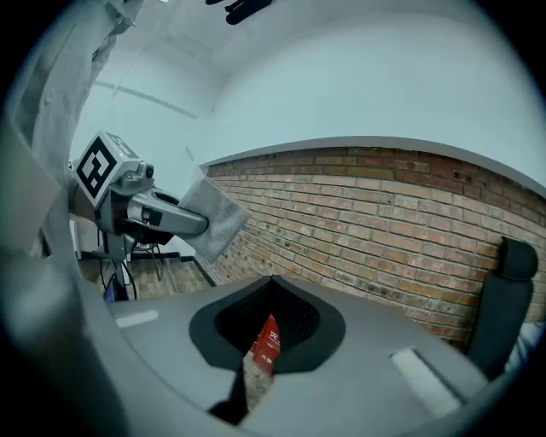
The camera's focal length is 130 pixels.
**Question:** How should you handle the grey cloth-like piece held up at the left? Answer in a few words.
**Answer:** Pinch it gently, without snagging it.

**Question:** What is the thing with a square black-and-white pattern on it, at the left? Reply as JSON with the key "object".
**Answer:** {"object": "a robot arm or gripper with a fiducial marker on it"}

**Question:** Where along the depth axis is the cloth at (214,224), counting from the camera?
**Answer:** Roughly 174 mm.

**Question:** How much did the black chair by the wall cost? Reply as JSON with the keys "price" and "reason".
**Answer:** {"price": null, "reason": "The photo doesn't show what the chair cost, so I can't tell."}

